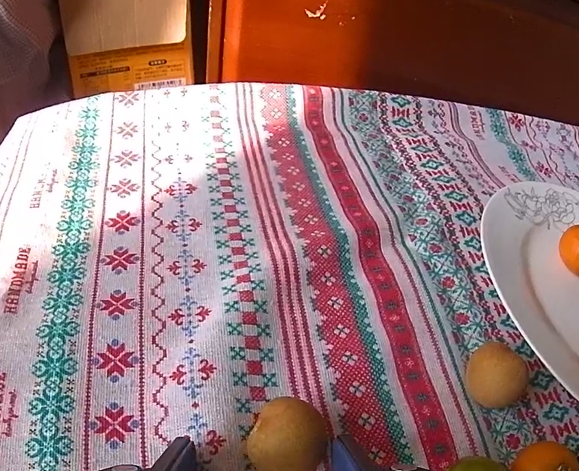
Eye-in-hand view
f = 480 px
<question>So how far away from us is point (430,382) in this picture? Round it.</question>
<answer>roughly 0.20 meters</answer>
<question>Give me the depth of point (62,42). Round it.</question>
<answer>roughly 0.44 meters</answer>
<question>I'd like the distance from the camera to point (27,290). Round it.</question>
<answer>roughly 0.20 meters</answer>
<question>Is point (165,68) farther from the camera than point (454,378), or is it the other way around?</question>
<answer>point (165,68)</answer>
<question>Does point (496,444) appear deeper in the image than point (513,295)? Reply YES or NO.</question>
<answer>NO</answer>
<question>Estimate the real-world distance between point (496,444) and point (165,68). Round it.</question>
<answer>roughly 0.46 meters</answer>
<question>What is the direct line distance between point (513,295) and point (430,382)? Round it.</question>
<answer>roughly 0.07 meters</answer>
